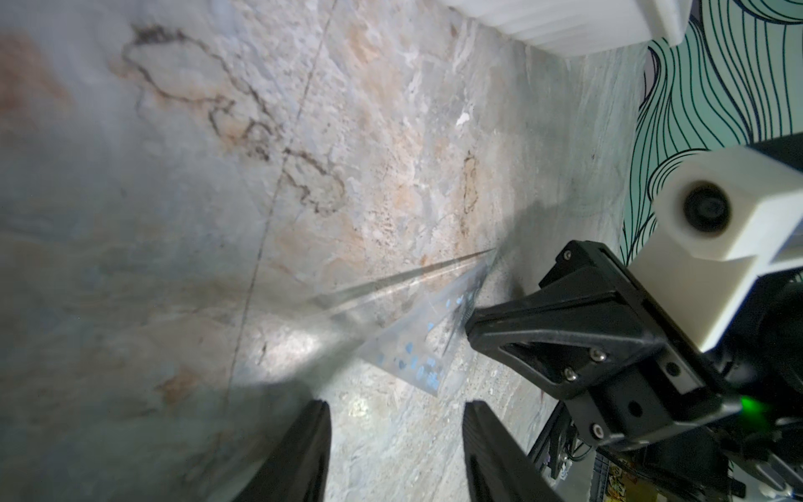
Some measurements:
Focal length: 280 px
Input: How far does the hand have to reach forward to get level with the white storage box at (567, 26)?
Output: About 9 centimetres.
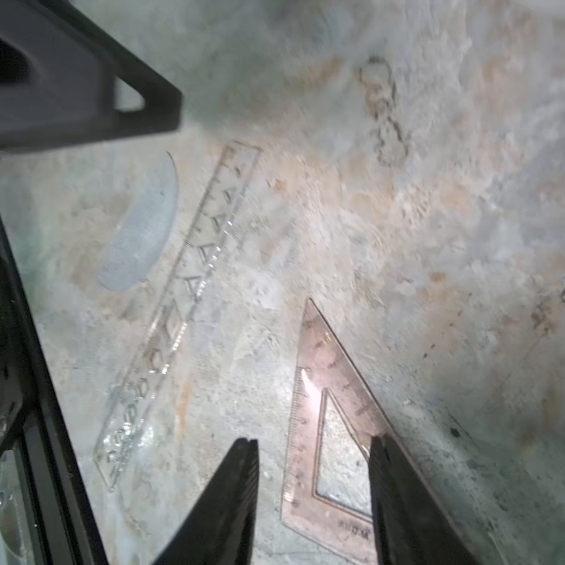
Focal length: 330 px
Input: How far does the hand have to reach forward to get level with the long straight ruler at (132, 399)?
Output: About 8 centimetres.
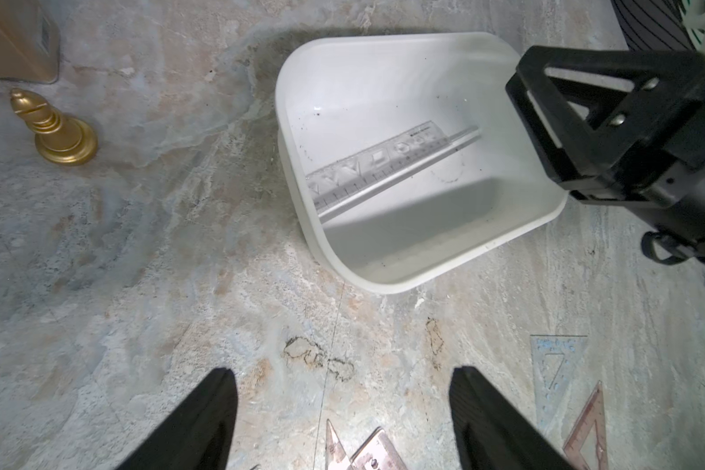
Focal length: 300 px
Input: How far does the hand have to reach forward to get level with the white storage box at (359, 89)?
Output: About 22 centimetres.
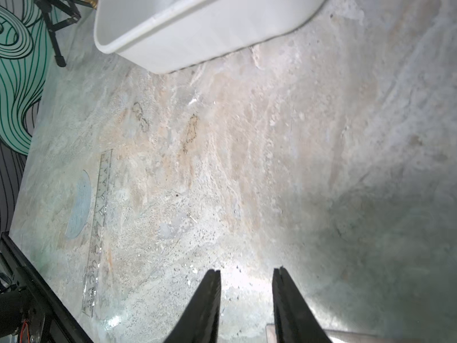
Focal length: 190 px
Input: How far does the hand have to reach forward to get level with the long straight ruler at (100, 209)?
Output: About 15 centimetres.
